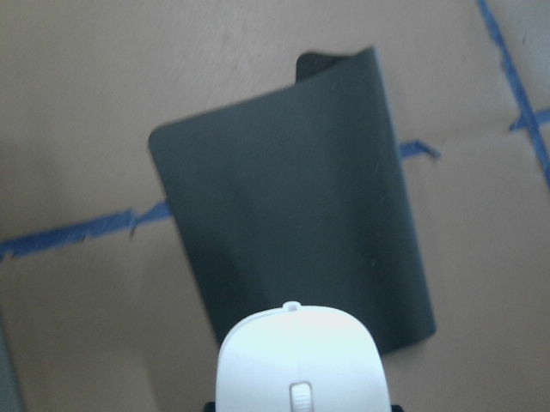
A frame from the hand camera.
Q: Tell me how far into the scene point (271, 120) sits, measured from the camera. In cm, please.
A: 23.8 centimeters
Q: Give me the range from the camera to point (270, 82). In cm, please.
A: 24.9 centimeters
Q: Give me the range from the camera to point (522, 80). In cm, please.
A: 28.4 centimeters
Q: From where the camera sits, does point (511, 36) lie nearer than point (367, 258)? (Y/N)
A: N
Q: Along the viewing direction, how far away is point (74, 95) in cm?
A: 22.6 centimeters
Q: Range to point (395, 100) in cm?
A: 26.2 centimeters
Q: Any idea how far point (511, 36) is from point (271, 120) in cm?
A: 19.7 centimeters
